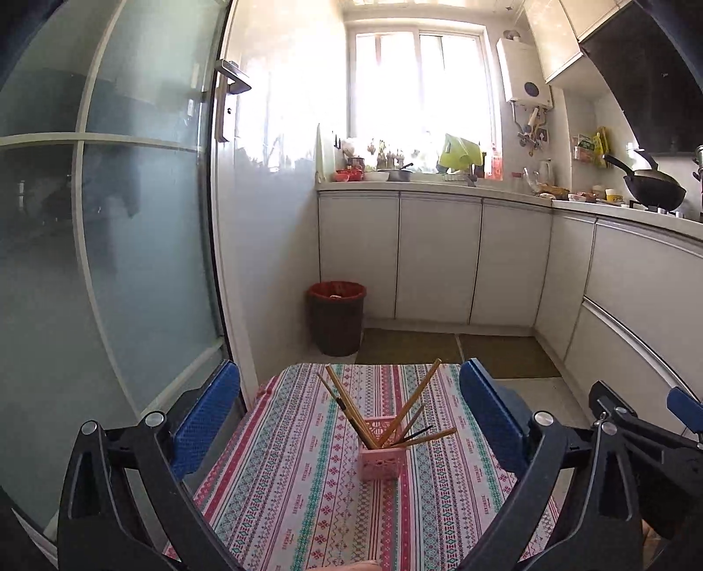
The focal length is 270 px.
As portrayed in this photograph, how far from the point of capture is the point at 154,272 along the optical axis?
1.060ft

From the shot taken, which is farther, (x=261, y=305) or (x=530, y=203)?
(x=530, y=203)

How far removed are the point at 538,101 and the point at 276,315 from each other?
6.664 ft

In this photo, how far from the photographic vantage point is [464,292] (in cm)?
129.9

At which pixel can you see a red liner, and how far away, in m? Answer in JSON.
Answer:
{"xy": [337, 288], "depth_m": 1.356}

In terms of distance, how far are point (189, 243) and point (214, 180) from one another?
122mm

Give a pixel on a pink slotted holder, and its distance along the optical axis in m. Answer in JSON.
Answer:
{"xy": [379, 460], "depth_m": 0.362}

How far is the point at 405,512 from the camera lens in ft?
1.03

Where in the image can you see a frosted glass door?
[110, 263]

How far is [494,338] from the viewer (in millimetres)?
1337

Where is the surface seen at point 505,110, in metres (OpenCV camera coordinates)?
(1.054, -1.214, 1.346)

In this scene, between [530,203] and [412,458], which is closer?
[412,458]

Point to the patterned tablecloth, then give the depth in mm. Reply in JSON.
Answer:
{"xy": [286, 483], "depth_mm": 372}

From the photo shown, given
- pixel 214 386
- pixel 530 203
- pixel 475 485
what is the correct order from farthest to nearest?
pixel 530 203 > pixel 475 485 > pixel 214 386

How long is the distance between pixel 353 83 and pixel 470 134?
3.096ft

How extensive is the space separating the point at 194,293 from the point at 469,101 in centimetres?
203.7

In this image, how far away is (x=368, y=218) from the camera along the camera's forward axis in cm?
128.5

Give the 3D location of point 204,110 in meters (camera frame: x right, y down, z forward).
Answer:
(-0.263, -0.316, 0.353)

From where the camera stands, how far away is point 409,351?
50.06 inches

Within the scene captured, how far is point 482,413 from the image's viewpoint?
85 mm

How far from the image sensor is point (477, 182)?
5.056ft
